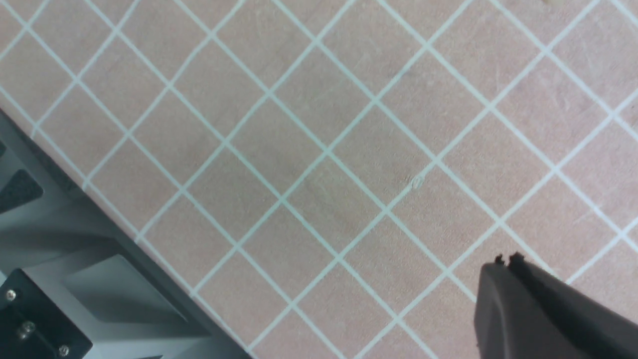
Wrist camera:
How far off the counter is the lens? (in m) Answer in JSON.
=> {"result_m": 0.260}
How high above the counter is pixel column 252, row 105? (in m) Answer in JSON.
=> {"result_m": 0.000}
